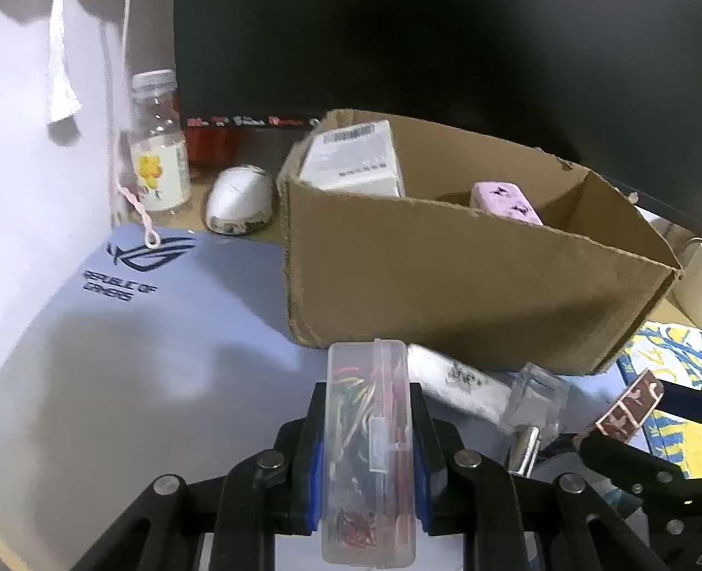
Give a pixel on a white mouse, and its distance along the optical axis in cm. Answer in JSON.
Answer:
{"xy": [239, 199], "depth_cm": 29.0}

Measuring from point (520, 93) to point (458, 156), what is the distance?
76 mm

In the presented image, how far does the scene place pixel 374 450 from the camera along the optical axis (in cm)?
8.6

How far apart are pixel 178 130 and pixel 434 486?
32.6cm

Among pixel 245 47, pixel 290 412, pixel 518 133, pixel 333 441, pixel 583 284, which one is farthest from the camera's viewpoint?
pixel 518 133

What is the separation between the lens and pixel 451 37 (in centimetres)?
19.8

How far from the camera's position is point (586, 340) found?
16.8 cm

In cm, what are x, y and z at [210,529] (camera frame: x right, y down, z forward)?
(-3.4, 5.6, 6.1)

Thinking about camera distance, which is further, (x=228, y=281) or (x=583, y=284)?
(x=228, y=281)

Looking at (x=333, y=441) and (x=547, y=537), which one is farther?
(x=333, y=441)

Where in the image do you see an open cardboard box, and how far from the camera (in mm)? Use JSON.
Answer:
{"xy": [457, 274], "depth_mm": 149}

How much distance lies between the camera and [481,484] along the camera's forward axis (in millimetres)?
62

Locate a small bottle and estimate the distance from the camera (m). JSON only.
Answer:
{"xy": [157, 145], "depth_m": 0.255}

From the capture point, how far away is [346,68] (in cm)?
22.5

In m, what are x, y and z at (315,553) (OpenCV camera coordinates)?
(-0.017, 0.114, 0.115)

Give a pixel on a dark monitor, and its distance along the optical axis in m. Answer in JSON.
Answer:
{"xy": [457, 33], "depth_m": 0.195}

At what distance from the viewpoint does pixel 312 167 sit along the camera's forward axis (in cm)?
16.1

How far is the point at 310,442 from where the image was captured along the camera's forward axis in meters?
0.08

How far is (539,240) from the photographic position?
130 mm

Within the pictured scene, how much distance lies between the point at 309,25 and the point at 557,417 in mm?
311

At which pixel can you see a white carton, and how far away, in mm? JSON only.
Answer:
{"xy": [354, 158], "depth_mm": 155}

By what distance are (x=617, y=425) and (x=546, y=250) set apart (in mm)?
92
